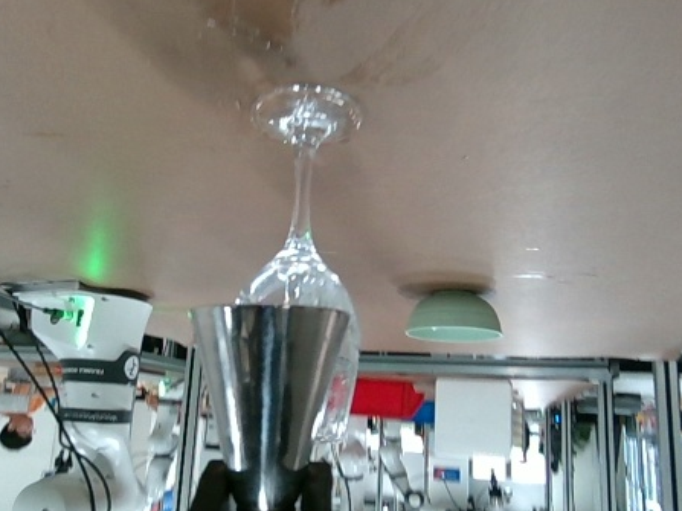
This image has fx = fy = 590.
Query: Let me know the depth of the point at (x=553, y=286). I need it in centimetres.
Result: 78.3
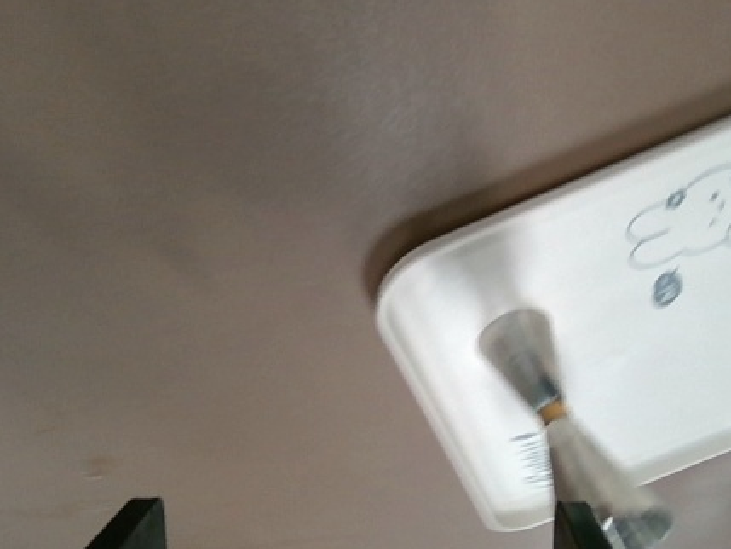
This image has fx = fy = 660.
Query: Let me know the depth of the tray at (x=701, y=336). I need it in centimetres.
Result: 37.4
